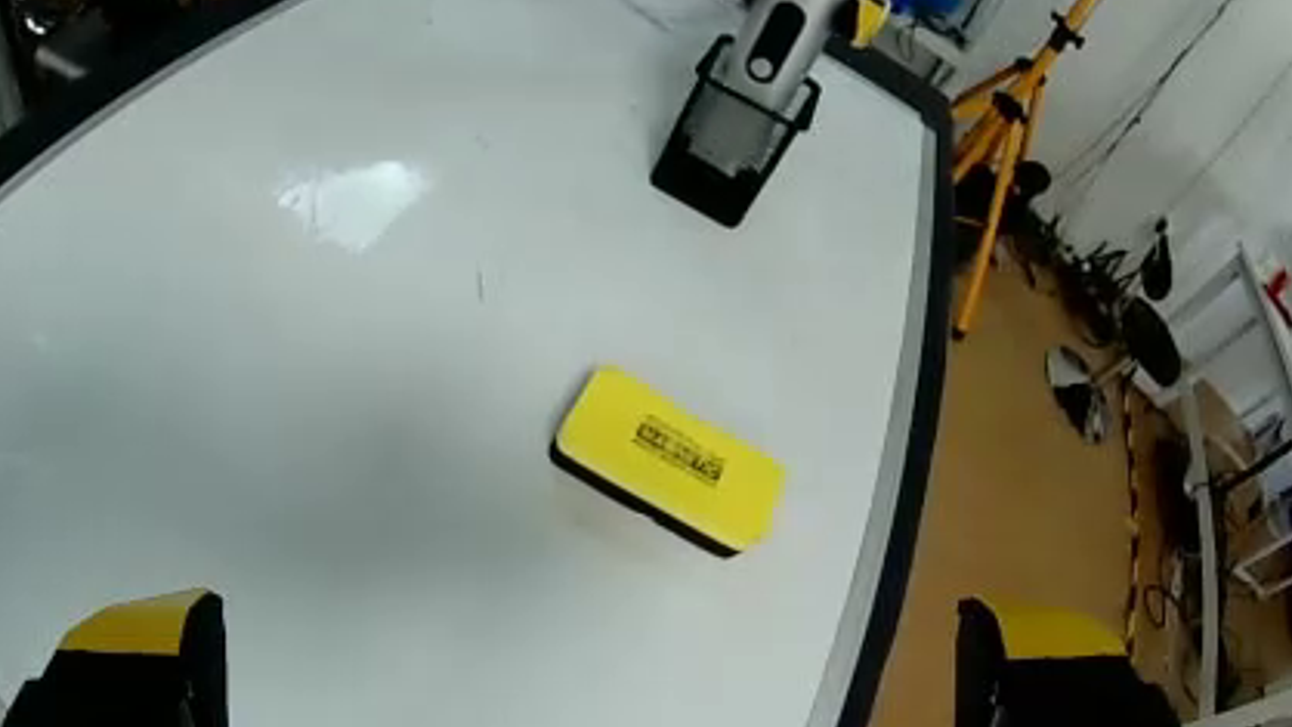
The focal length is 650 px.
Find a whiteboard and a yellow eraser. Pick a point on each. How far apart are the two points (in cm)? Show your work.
Whiteboard: at (261, 348), depth: about 29.9 cm
Yellow eraser: at (625, 440), depth: about 30.2 cm
Gap in the image plane: about 18.8 cm
Depth gap = 30.2 - 29.9 = 0.3 cm
Straight-line distance = sqrt(gap in the image plane^2 + depth gap^2) = sqrt(18.8^2 + 0.3^2) = 18.8 cm
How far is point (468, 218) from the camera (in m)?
0.386
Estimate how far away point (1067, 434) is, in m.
1.614
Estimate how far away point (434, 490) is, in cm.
28.5
